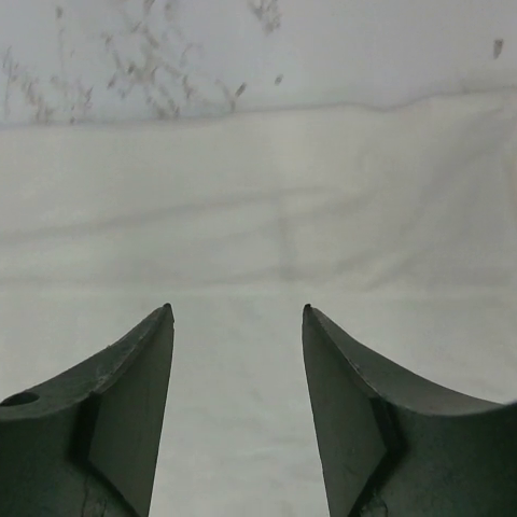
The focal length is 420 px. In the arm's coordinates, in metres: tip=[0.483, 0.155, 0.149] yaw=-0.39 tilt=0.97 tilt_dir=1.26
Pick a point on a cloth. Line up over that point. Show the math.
Cloth: at (401, 221)
Going straight down, the gripper lands at: (263, 309)
Error right in the image ≈ 0.090 m
Error up in the image ≈ 0.057 m
Image right, in the arm's axes = (cos(yaw), sin(yaw)) = (cos(-0.39), sin(-0.39)) = (0.925, -0.380)
Image up, in the arm's axes = (-sin(yaw), cos(yaw)) = (0.380, 0.925)
Move = error right * image right + error up * image up = 0.090 * (0.925, -0.380) + 0.057 * (0.380, 0.925) = (0.105, 0.019) m
New position = tip + move = (0.483, 0.155) + (0.105, 0.019) = (0.588, 0.174) m
Length of the move = sqrt(0.105^2 + 0.019^2) = 0.107 m
Lined up already (within 0.02 m)? 0.107 >= 0.02, so no
